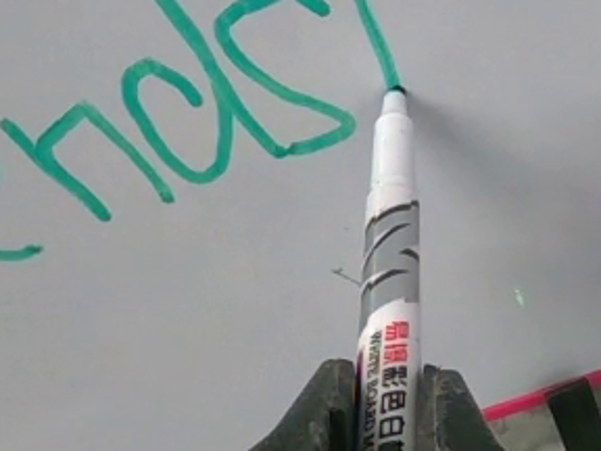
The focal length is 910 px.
Is the spot at pixel (372, 259) at a shallower depth than the spot at pixel (568, 117)?
=> yes
what depth is the spot at pixel (439, 291) at
(in cm) Digits only.
=> 22.1
Tell me which of the spot at pixel (124, 226) and the spot at pixel (23, 17) is more distant from the lens.
=> spot at pixel (124, 226)
how far apart the spot at pixel (372, 259) and the spot at pixel (541, 404)
(in cm) Digits only.
=> 12.0
How far from the spot at pixel (151, 26) is the spot at pixel (439, 291) (cm)? Digits only.
=> 9.3
At what distance from the camera does the spot at pixel (151, 26) appear (cm)? Digits only.
=> 17.6
Where along the depth axis is the spot at pixel (541, 404), counting from the camera (cm)? Digits only.
=> 25.1
